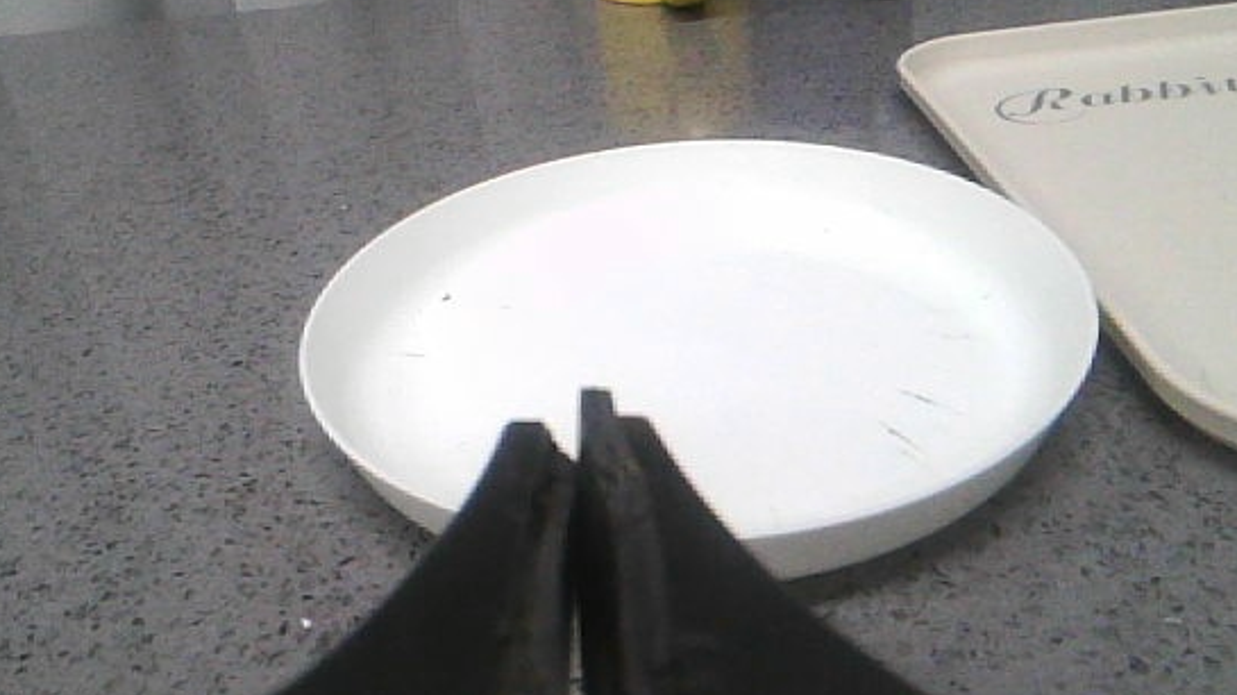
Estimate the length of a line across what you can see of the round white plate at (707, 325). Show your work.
Physical size ≈ 17.7 cm
Edge pixels: (318, 298), (1075, 396)
Apparent size = √((1075 − 318)² + (396 − 298)²) = 763 px
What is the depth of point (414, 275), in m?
0.32
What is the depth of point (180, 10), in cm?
69.9
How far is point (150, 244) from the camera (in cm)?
38.0
